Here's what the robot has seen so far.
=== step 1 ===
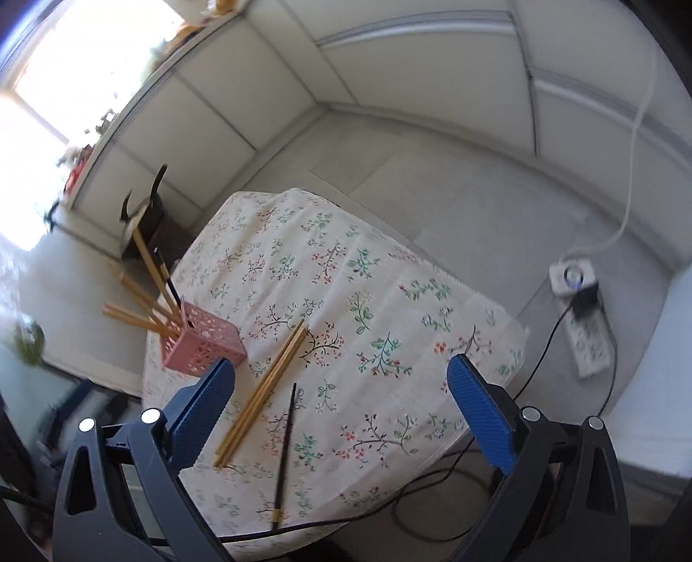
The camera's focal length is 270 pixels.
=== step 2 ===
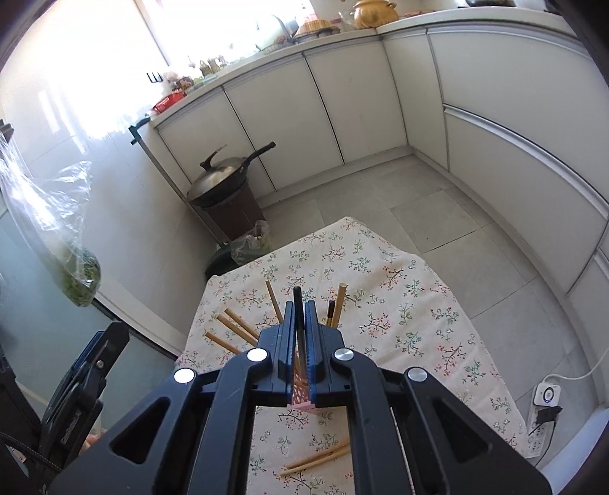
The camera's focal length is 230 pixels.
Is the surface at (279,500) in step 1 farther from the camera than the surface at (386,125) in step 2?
Nope.

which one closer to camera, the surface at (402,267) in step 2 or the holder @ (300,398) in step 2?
The holder @ (300,398) in step 2.

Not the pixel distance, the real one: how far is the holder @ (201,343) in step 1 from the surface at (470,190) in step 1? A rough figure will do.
64 centimeters.

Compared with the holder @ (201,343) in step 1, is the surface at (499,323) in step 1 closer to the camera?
Yep.

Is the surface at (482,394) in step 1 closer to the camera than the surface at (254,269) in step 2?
Yep.

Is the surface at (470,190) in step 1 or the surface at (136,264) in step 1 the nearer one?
The surface at (470,190) in step 1.

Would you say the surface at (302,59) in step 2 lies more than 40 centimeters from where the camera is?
Yep.

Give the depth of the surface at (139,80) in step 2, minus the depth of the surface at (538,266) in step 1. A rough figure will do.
37 centimeters.

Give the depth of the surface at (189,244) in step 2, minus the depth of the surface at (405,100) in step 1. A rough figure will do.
32 centimeters.

